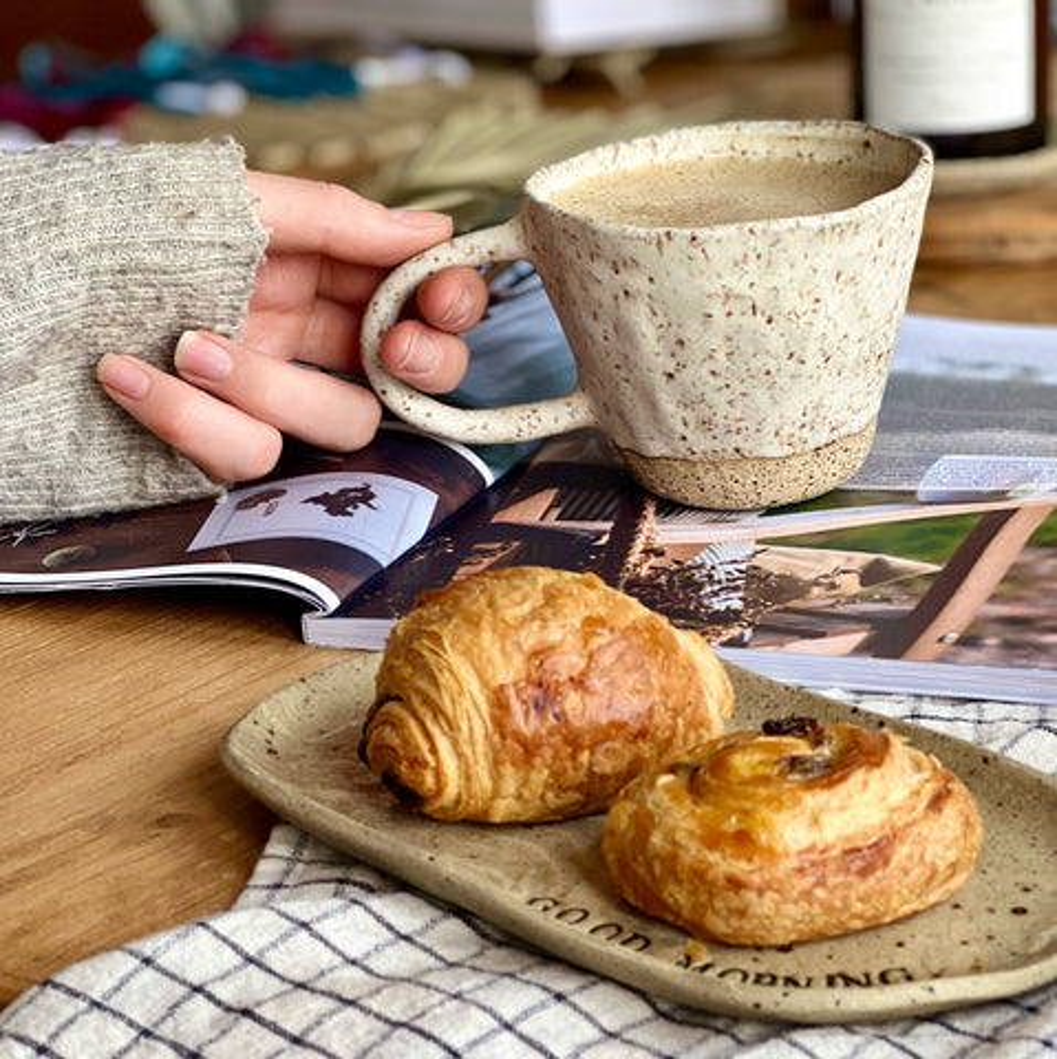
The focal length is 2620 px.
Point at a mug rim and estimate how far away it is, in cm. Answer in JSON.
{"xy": [729, 129], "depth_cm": 60.9}
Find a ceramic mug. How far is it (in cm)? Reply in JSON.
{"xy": [707, 303], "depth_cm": 55.4}
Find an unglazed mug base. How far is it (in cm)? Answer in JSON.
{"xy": [751, 475], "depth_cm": 57.7}
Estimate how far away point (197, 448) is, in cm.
59.4
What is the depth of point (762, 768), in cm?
43.5
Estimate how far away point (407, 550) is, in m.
0.569
